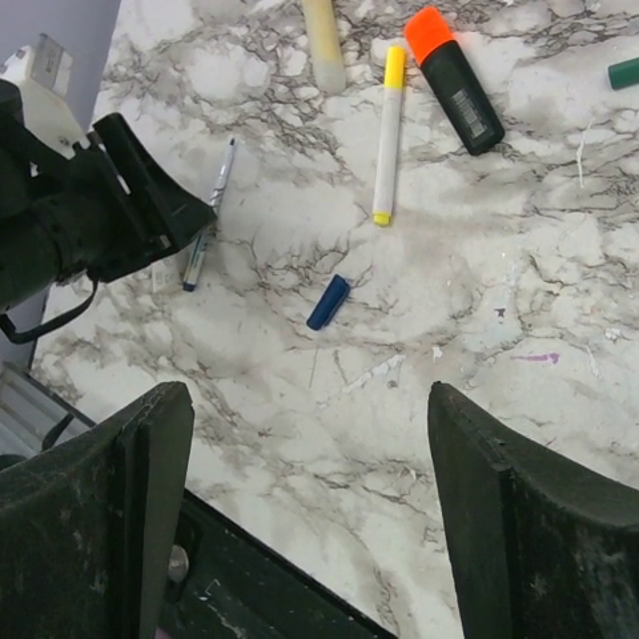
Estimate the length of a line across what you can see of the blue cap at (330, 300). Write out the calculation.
Real span ≈ 4.2 cm
Opposite edges: (312, 329), (344, 280)
Span in the image = √((344 − 312)² + (329 − 280)²) = 59 px
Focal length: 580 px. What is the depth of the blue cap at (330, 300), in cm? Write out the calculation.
Distance = focal length × real span / span in the image = 580 × 4.2 / 59 = 41.3 cm
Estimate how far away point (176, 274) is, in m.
0.518
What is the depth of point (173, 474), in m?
0.130
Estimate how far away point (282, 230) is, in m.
0.447
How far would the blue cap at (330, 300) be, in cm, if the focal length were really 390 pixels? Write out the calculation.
Distance = focal length × real span / span in the image = 390 × 4.2 / 59 = 27.8 cm
